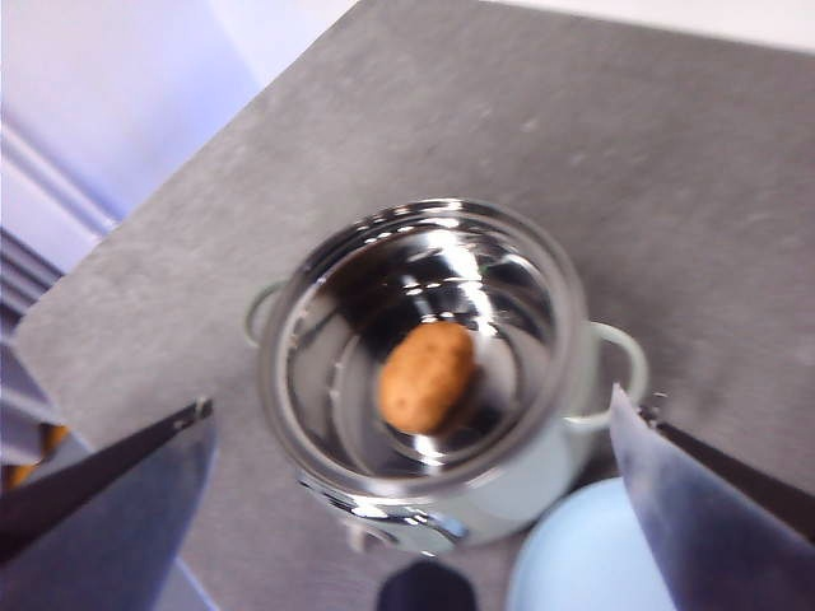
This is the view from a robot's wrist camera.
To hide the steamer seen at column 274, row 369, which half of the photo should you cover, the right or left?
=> left
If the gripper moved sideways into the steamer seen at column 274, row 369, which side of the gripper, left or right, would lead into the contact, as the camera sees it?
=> left
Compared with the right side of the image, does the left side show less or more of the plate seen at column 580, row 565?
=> less
